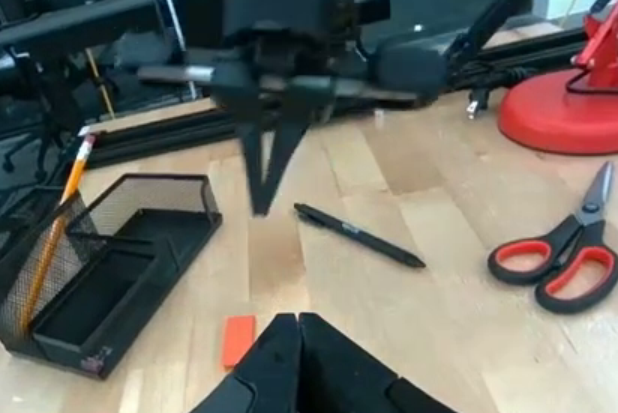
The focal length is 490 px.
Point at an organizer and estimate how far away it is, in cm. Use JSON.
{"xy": [149, 218], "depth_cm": 51.0}
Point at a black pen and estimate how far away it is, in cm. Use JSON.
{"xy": [312, 217], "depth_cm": 45.1}
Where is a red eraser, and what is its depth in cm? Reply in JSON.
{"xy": [239, 325], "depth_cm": 36.8}
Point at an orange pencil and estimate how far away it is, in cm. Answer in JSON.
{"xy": [72, 183], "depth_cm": 38.6}
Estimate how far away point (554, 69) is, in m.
0.553
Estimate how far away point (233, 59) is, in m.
0.276
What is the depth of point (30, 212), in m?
0.393
